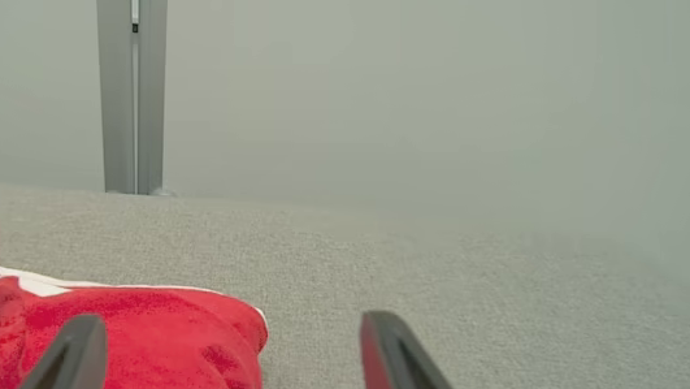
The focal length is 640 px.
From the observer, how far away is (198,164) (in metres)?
0.74

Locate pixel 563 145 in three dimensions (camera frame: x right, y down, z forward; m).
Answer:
(0.237, -0.051, 0.794)

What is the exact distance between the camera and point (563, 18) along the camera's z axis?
740 mm

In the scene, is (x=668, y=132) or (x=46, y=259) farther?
(x=668, y=132)

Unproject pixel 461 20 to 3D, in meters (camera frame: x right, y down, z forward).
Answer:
(0.114, -0.176, 0.725)

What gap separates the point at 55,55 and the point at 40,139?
99mm

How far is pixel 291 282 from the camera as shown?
371 mm

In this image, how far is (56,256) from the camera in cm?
34.5

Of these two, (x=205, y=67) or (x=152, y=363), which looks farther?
(x=205, y=67)

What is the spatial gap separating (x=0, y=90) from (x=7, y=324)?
0.61 meters

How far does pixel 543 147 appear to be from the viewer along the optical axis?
0.79 metres

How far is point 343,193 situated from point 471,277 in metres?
0.37

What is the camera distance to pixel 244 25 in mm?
695

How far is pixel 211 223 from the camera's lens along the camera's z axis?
1.401 ft

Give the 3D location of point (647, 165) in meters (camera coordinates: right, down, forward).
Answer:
(0.337, -0.028, 0.821)

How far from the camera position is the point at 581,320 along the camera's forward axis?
1.315 feet

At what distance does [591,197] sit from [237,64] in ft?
1.45

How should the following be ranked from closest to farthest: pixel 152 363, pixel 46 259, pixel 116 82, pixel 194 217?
pixel 152 363 < pixel 46 259 < pixel 194 217 < pixel 116 82

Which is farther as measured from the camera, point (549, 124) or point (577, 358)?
point (549, 124)

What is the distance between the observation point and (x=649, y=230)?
856mm

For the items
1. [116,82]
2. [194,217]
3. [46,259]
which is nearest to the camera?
[46,259]

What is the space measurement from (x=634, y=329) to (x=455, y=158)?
0.40 meters

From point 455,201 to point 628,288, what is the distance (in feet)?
1.17
